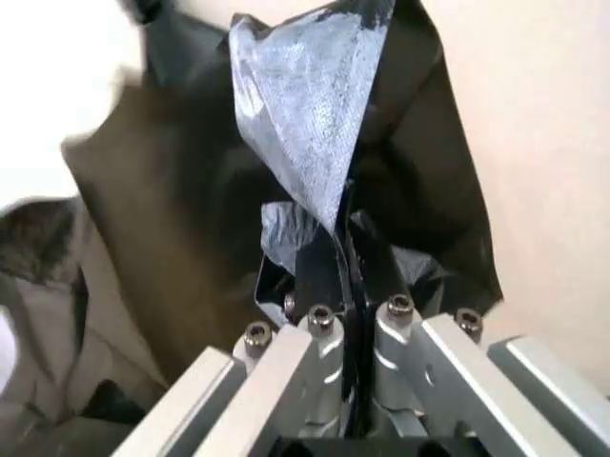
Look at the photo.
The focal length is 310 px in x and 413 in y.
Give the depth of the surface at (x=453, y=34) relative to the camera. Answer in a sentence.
It's 12.7 in away.

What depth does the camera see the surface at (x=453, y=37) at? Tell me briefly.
Roughly 12.7 in.

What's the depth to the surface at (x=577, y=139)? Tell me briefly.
Maybe 13.4 in.

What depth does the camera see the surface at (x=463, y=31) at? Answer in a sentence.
It's 12.6 in away.

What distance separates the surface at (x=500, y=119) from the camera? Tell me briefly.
Approximately 13.8 in.

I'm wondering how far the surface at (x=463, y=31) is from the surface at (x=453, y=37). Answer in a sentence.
It's about 0.4 in.

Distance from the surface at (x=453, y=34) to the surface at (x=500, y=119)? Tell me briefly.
roughly 3.7 in

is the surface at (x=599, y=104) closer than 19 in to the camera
yep

